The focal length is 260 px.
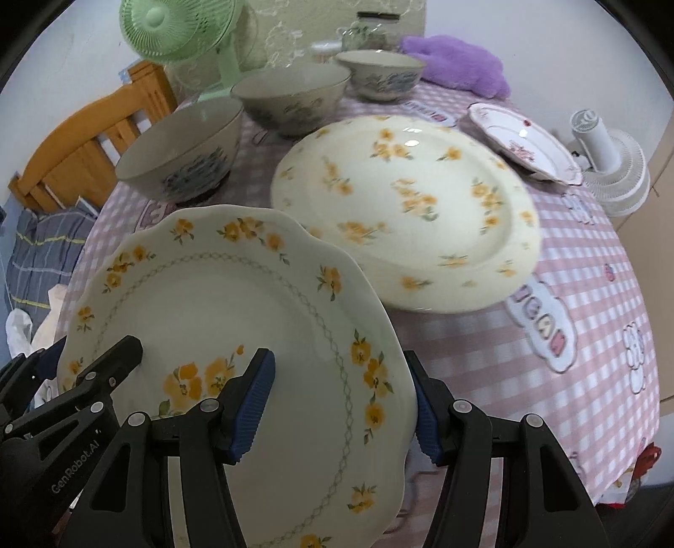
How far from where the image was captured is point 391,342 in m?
0.095

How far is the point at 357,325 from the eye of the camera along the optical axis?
10.5cm

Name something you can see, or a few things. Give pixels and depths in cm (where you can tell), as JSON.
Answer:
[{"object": "white fan", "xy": [610, 168]}, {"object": "green fan", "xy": [177, 25]}, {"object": "glass jar", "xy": [371, 30]}, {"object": "purple plush", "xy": [458, 63]}, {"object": "larger yellow-flowered plate", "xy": [404, 202], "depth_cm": 19.4}, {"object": "small pink-flowered plate", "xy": [522, 139], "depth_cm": 25.6}]

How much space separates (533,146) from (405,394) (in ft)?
1.301

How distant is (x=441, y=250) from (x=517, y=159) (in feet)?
0.559

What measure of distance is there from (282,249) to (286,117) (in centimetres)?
16.1

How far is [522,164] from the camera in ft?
0.679

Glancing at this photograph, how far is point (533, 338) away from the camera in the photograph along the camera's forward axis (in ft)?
0.475

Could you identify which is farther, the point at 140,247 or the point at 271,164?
the point at 271,164

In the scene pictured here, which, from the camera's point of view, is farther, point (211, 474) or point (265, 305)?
point (265, 305)

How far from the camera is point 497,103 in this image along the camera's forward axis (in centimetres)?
33.4

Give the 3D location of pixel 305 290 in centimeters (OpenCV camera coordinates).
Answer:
(-1.4, 0.1, 12.1)

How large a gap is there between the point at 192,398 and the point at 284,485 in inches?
2.57

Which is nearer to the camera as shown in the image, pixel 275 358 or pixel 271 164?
pixel 275 358

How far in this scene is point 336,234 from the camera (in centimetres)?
15.1

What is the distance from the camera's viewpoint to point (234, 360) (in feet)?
0.408

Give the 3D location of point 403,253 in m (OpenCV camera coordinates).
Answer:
(0.046, -0.024, 0.170)

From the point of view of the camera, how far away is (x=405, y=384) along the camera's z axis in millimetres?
87
